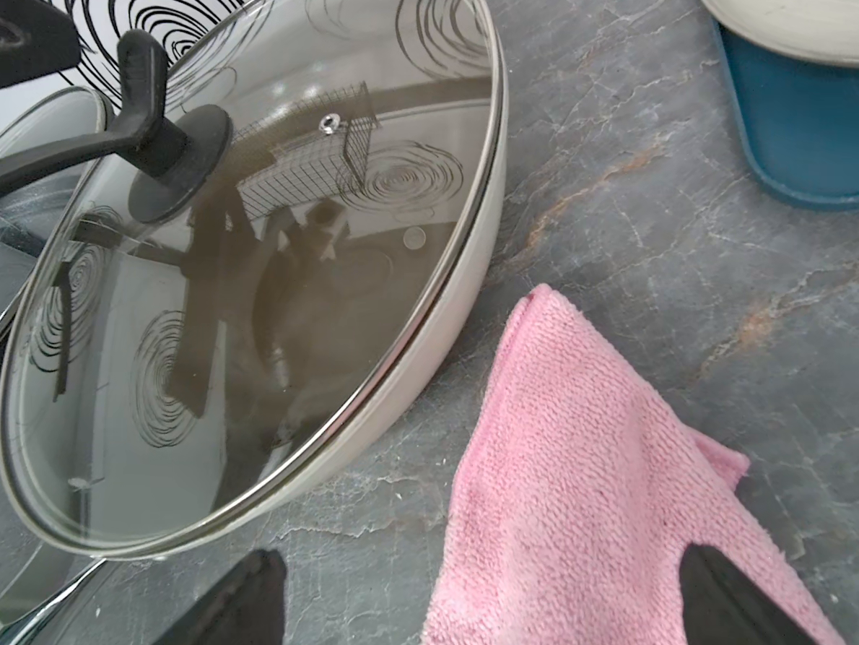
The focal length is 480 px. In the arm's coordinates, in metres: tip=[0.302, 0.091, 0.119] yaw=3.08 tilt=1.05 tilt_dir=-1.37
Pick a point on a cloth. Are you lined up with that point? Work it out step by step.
Cloth: pixel (590, 485)
Spot straight below the gripper: (585, 584)
Gap right in the image ≈ 0.004 m
Gap up in the image ≈ 0.028 m
Image right, in the arm's axes = (cos(yaw), sin(yaw)) = (cos(3.08), sin(3.08)) = (-0.998, 0.062)
Image up, in the arm's axes = (-sin(yaw), cos(yaw)) = (-0.062, -0.998)
Move = gap right × image right + gap up × image up = 0.004 × (-0.998, 0.062) + 0.028 × (-0.062, -0.998) = (-0.006, -0.028) m
Target = tip + move = (0.302, 0.091) + (-0.006, -0.028) = (0.296, 0.063) m
Length of the move = √((-0.006)² + (-0.028)²) = 0.029 m
Lined up (within 0.02 m)? 0.029 ≥ 0.02, so no
